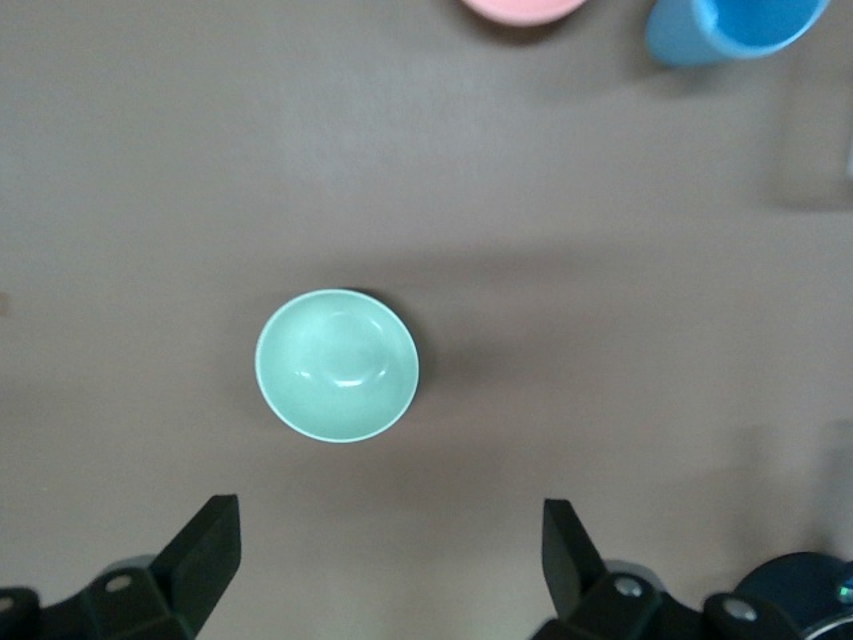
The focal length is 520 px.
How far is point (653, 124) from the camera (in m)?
0.427
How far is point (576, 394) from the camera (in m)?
0.493
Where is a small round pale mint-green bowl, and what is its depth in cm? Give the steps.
Pixel: (339, 366)
Edge pixels: (255, 366), (419, 366)
Span in the image = 419 − 255 = 164 px
True span ≈ 13.9 cm
Distance from the camera = focal length × true span ÷ span in the image = 520 × 13.9 ÷ 164 = 44.1 cm
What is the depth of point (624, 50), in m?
0.411
